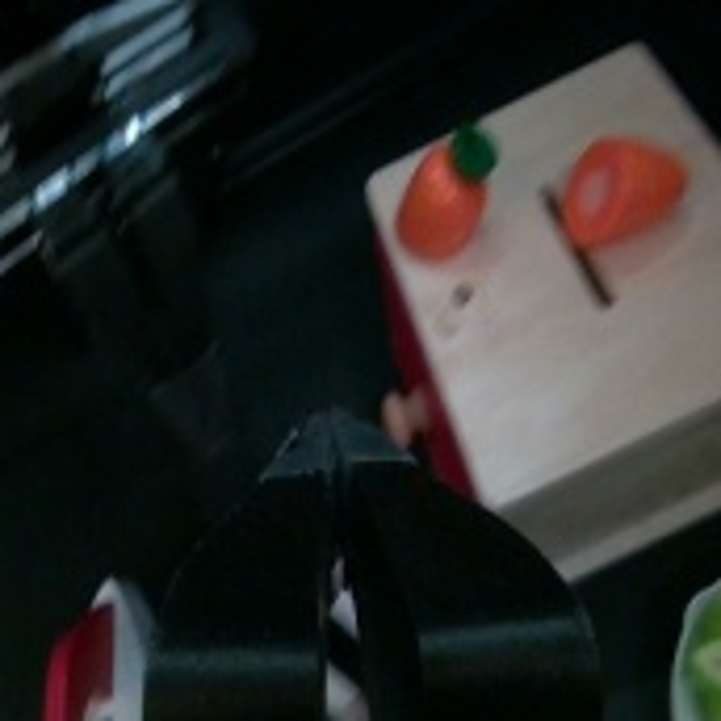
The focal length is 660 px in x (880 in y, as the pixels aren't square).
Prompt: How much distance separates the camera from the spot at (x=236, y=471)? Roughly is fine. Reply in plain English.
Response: In this image, the depth of the spot at (x=236, y=471) is roughly 16 in.

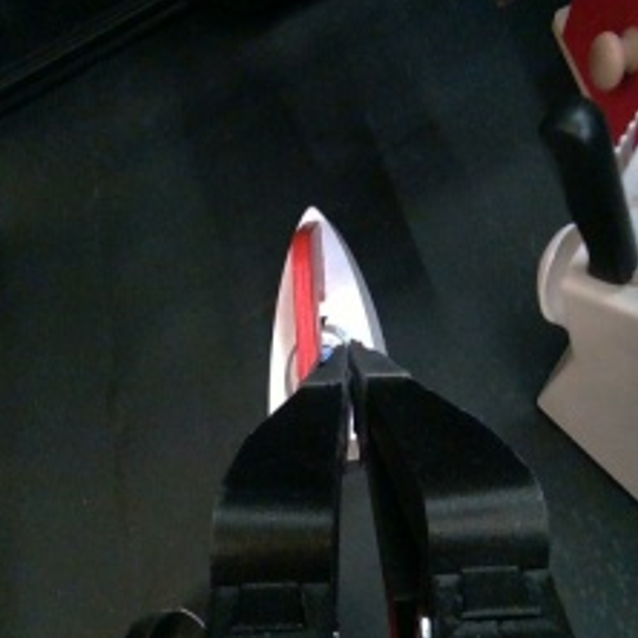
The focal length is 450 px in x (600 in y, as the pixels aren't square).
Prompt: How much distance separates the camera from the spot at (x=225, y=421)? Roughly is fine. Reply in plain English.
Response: In this image, the depth of the spot at (x=225, y=421) is roughly 11 in.

